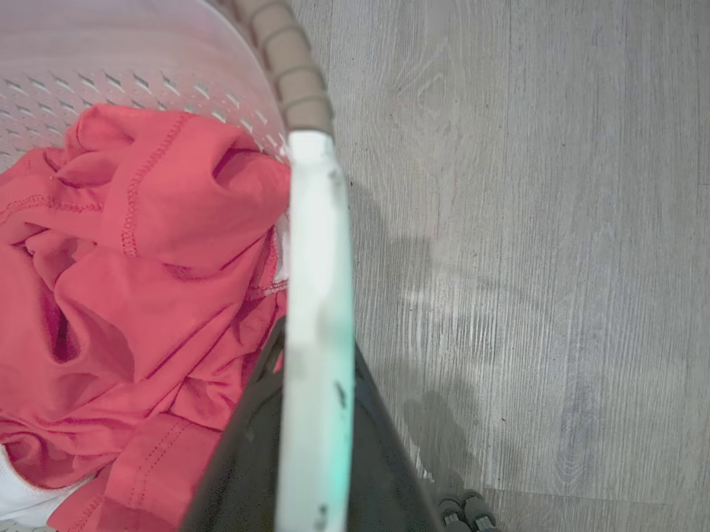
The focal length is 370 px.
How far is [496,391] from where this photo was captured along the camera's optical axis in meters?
0.37

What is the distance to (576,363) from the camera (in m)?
0.37

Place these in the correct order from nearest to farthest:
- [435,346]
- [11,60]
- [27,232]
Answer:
1. [11,60]
2. [27,232]
3. [435,346]

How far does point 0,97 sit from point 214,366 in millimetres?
150

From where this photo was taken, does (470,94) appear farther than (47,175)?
Yes

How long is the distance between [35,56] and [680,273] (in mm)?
500

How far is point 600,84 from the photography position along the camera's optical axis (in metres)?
0.39

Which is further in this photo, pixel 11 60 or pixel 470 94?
pixel 470 94

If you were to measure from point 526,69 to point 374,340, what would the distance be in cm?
31.5

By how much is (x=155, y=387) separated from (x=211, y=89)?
0.409 ft

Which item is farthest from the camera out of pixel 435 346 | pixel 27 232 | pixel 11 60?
pixel 435 346

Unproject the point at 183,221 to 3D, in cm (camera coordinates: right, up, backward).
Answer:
(-5.9, 1.6, -12.0)

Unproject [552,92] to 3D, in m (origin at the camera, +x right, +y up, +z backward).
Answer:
(0.195, 0.173, -0.386)

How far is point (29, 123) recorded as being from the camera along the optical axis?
0.14 metres

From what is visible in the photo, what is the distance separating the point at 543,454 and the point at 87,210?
41.5 cm

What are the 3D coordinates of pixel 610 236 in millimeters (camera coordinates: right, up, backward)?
(241, 29, -376)

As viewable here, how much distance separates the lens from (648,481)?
359 millimetres

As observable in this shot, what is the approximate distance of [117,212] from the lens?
11.9cm

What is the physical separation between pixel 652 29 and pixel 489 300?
322 mm

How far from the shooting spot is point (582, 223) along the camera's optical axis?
0.38 metres

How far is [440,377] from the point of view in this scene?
0.36 m

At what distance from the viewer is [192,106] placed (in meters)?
0.13

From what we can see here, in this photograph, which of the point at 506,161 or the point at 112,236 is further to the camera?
the point at 506,161
